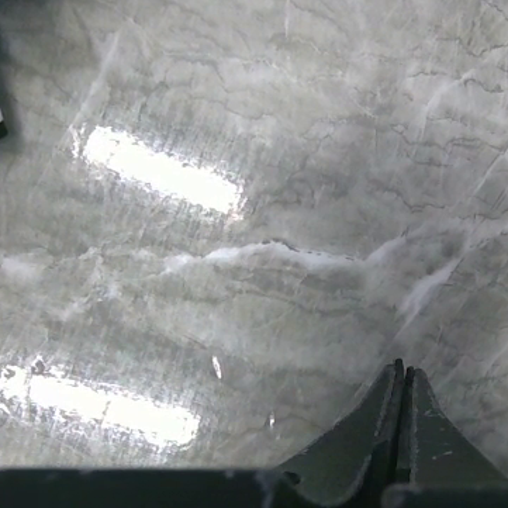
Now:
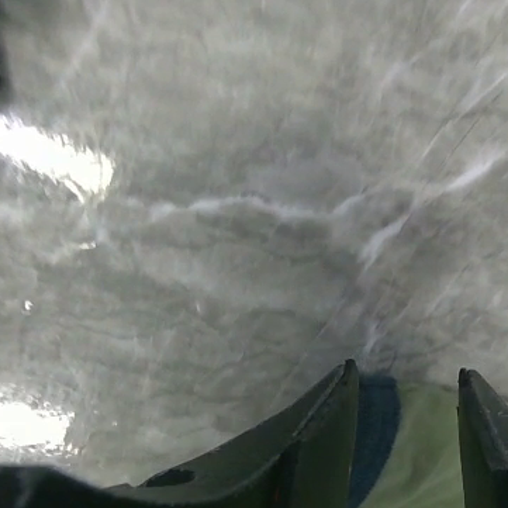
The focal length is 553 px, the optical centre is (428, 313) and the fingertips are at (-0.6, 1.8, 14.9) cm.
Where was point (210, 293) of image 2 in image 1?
[230, 351]
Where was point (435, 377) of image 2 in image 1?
[492, 448]
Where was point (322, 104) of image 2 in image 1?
[356, 136]
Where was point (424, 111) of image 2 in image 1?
[478, 137]
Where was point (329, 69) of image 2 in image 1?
[364, 95]
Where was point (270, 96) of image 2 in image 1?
[295, 129]
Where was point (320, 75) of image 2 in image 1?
[352, 102]
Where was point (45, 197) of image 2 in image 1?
[56, 251]
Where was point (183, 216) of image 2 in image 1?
[200, 266]
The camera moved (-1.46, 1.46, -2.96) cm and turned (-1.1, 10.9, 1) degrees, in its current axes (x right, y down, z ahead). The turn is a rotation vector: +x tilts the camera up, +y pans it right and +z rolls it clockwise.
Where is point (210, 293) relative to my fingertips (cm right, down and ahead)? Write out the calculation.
In image 1: (230, 351)
Lens distortion: small
Without the rotation = (230, 351) rotated by (1.1, -10.9, -1) degrees = (102, 348)
Disparity in x = 102 - 210 = -108 px
Pixels from centre = 102 - 428 = -326 px
Depth = (focal length · move right - pixels from centre · move ahead) / disparity = (553 · (-1.46) - (-326) · (-2.96)) / (-108) = (-807.38 - 964.96) / (-108) = -1772.34 / (-108) = 16.4 cm
Right of the camera = (x - centre x) · depth / focal length = (210 - 428) · 16.4 / 553 = -6.5 cm
Down from the camera = (y - centre y) · depth / focal length = (293 - 313) · 16.4 / 553 = -0.6 cm
Offset = (right, down, depth) - fingertips = (-6.5, -0.6, 16.4) - (-0.6, 1.8, 14.9) = (-5.9, -2.4, 1.5) cm
Between the fingers? no
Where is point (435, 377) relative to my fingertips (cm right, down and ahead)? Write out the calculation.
In image 1: (492, 448)
Lens distortion: small
Without the rotation = (492, 448) rotated by (1.1, -10.9, -1) degrees = (389, 436)
Disparity in y = 436 - 377 = 59 px
Pixels from centre = 436 - 313 = 123 px
Depth = (focal length · move down - pixels from centre · move ahead) / disparity = (553 · 1.46 - 123 · (-2.96)) / 59 = (807.38 - (-364.08)) / 59 = 1171.46 / 59 = 19.9 cm
Right of the camera = (x - centre x) · depth / focal length = (435 - 428) · 19.9 / 553 = 0.3 cm
Down from the camera = (y - centre y) · depth / focal length = (377 - 313) · 19.9 / 553 = 2.3 cm
Offset = (right, down, depth) - fingertips = (0.3, 2.3, 19.9) - (-0.6, 1.8, 14.9) = (0.9, 0.5, 5.0) cm
Between the fingers? no
